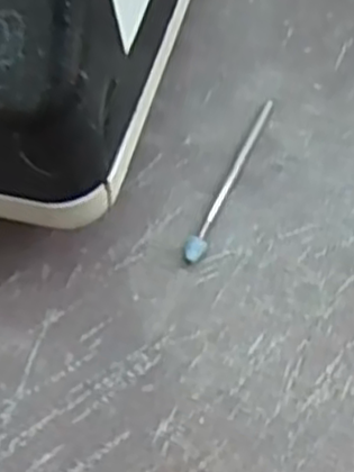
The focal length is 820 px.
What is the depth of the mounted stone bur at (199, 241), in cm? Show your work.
Edges: (269, 99), (187, 264)
Physical size ≈ 4.1 cm
Size in pixels = sqrt((269 - 187)^2 + (264 - 99)^2) = 184 px
Distance = focal length * physical size / size in pixels = 820 * 4.1 / 184 = 18.3 cm
